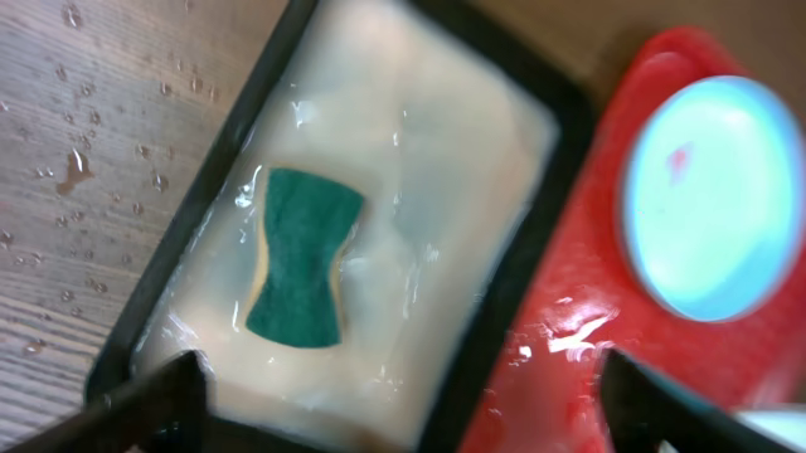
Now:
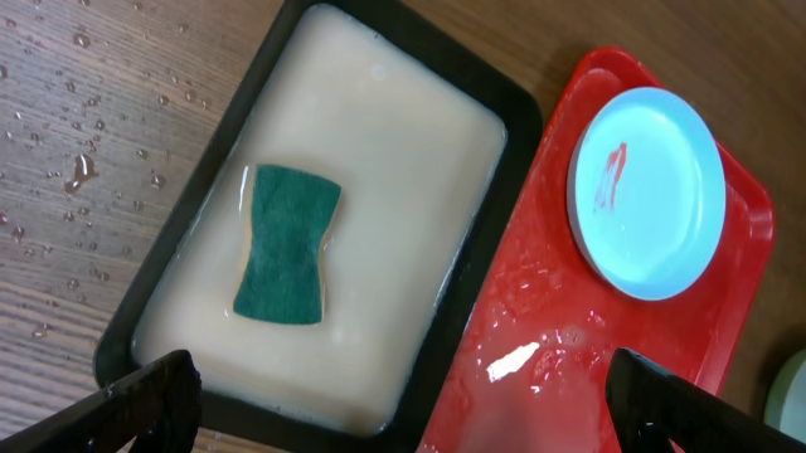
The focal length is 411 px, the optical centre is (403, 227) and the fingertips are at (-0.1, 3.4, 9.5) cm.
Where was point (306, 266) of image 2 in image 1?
[320, 284]
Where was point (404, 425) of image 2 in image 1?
[430, 450]
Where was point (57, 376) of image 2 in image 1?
[51, 395]
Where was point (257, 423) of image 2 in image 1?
out of view
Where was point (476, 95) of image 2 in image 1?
[523, 83]
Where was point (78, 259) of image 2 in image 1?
[73, 269]
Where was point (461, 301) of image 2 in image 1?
[496, 319]
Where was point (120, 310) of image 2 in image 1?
[119, 324]
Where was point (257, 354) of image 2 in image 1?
[270, 375]
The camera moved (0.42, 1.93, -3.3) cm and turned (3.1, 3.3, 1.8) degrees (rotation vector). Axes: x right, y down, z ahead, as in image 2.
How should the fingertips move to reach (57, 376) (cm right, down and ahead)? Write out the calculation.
In image 1: (51, 395)
Lens distortion: small
Without the rotation = (51, 395) rotated by (-3.1, -3.3, -1.8) degrees = (4, 444)
Disparity in y = 444 - 376 = 68 px
Pixels from centre = 444 - 227 = 217 px
Depth = (focal length · move down - pixels from centre · move ahead) / disparity = (411 · 1.93 - 217 · (-3.3)) / 68 = (793.23 - (-716.1)) / 68 = 1509.33 / 68 = 22.2 cm
Right of the camera ≈ -19.0 cm
Down from the camera ≈ 8.2 cm
From the fingertips = (right, down, depth) - fingertips = (-19.0, 8.2, 22.2) - (-0.1, 3.4, 9.5) = (-18.9, 4.8, 12.7) cm
If I closed now, would that point be between the fingertips? no
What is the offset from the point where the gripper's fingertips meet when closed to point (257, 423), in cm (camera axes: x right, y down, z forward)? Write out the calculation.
In image 1: out of view, so can't triangulate
Estimated depth ≈ 24.2 cm
Right of the camera ≈ -8.7 cm
Down from the camera ≈ 11.7 cm
From the fingertips = (right, down, depth) - fingertips = (-8.7, 11.7, 24.2) - (-0.1, 3.4, 9.5) = (-8.6, 8.3, 14.7) cm
If I closed now, would that point be between the fingertips? no
